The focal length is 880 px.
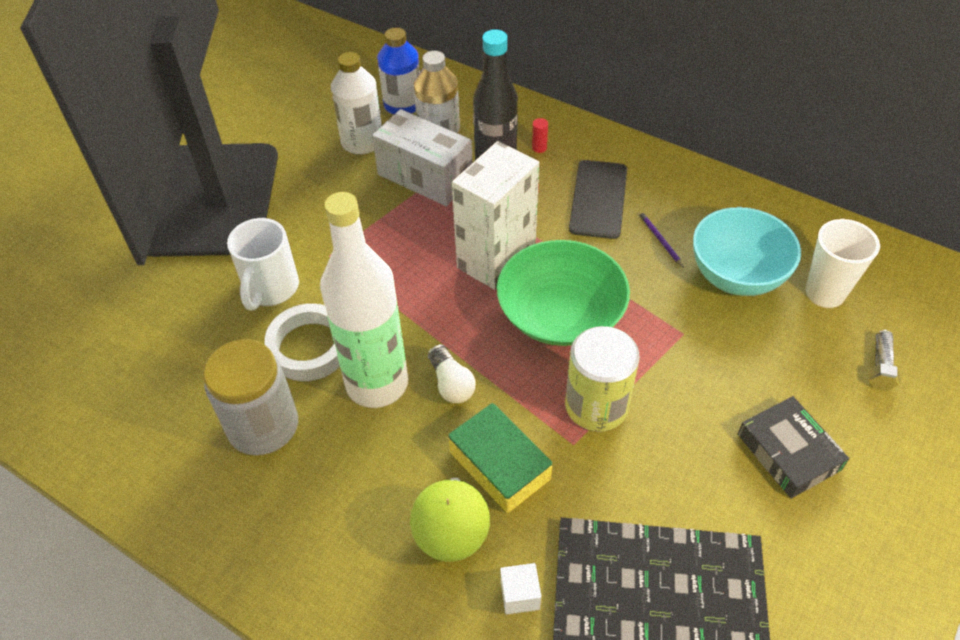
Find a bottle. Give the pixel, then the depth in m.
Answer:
[398,72], 1.311 m

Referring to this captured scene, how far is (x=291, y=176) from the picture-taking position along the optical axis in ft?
4.248

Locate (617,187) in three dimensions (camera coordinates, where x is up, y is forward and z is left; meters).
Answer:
(0.188, 1.256, -0.195)

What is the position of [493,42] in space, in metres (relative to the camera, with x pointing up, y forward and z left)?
(0.346, 1.100, -0.017)

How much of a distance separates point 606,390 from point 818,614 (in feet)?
1.007

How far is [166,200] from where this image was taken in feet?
4.118

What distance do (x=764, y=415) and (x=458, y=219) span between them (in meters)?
0.431

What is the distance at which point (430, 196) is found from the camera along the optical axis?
1255mm

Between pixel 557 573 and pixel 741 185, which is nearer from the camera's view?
pixel 557 573

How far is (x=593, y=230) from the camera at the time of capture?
1206mm

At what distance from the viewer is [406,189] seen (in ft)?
4.179

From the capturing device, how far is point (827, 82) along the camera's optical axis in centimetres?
128.0

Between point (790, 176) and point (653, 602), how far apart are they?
818mm

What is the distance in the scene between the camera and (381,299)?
0.908 m

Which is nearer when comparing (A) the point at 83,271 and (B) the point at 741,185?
(A) the point at 83,271

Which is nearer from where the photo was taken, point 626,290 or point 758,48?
point 626,290

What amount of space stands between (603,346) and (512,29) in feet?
2.597

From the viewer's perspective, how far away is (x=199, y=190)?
126.6cm

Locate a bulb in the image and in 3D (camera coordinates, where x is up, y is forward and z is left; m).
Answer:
(451,376), at (-0.065, 1.022, 0.033)
